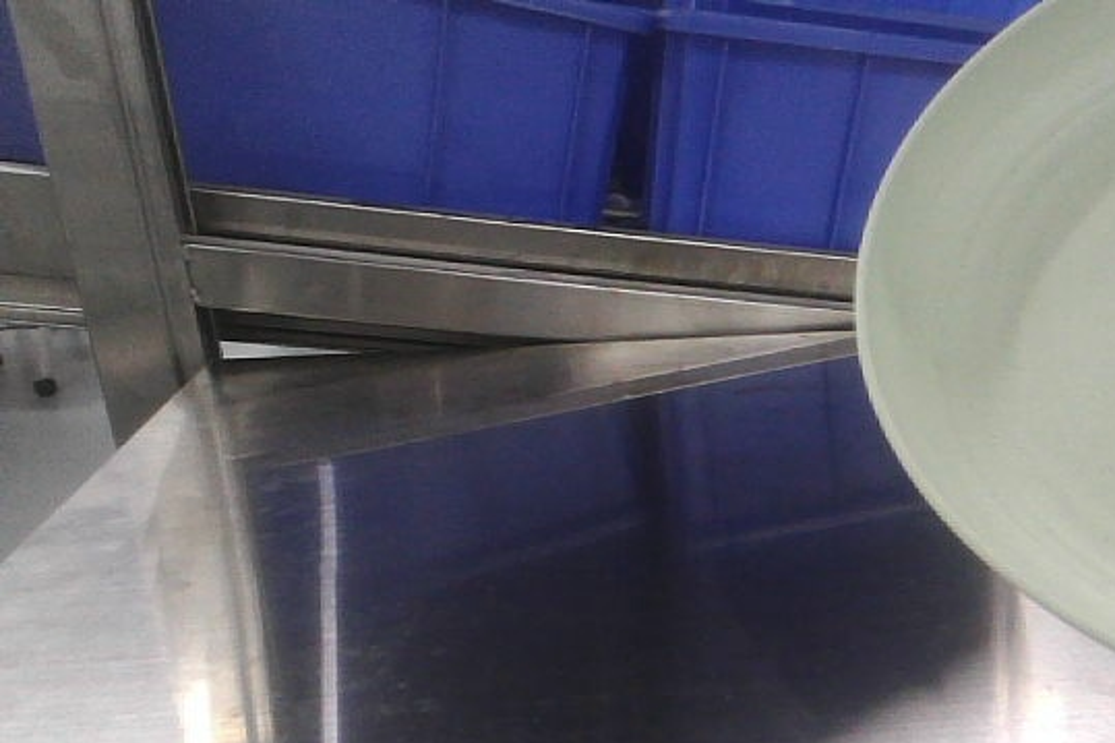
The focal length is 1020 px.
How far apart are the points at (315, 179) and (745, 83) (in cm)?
31.8
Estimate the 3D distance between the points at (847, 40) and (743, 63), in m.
0.072
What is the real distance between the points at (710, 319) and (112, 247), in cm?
37.8
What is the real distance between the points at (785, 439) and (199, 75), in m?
0.496
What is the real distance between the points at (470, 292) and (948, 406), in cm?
46.4
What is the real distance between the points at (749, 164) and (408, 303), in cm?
26.4
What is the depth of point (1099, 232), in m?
0.275
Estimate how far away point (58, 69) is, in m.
0.581
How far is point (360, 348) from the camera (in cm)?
73.9
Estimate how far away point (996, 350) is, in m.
0.269
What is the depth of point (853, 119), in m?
0.722
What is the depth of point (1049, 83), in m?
0.294
